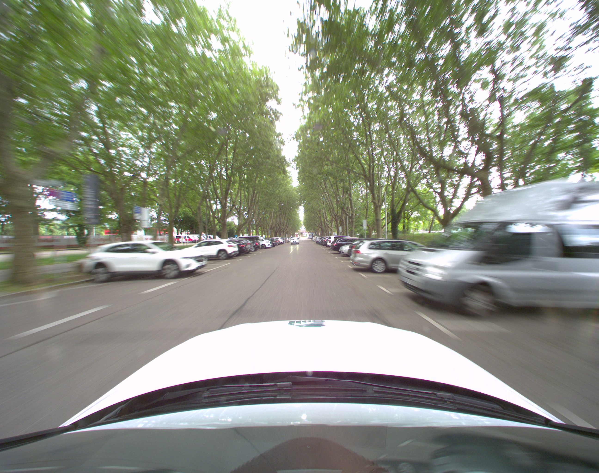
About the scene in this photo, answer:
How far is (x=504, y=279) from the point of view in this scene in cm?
422

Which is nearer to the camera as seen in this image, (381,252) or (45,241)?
(381,252)

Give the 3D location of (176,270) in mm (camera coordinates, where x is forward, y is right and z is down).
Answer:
(8972, -5096, 1386)

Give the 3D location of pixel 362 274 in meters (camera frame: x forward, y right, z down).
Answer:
(9.03, 2.38, 1.55)

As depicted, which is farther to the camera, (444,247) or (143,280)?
(143,280)

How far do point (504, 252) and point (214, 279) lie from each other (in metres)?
8.71

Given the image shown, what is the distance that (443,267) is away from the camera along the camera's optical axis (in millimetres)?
4336

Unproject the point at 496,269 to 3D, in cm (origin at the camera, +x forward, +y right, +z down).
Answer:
(426, 366, 64)

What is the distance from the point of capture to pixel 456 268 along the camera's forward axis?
4315 mm

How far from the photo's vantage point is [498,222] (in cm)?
438

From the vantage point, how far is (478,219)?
15.9 ft

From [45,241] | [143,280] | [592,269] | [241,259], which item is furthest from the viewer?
[45,241]

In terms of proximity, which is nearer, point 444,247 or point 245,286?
point 444,247

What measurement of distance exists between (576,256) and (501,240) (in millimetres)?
1298

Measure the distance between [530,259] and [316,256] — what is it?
43.9ft

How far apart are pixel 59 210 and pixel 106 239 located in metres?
48.3

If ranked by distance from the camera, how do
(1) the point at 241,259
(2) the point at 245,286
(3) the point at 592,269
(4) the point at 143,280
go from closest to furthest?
(3) the point at 592,269 → (2) the point at 245,286 → (4) the point at 143,280 → (1) the point at 241,259

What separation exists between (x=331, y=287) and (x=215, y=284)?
3.88m

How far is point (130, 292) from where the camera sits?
6.79 m

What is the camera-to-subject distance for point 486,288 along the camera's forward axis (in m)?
4.19

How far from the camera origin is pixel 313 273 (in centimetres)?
911

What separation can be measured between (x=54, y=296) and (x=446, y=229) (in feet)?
38.2

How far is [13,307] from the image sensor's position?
583 cm
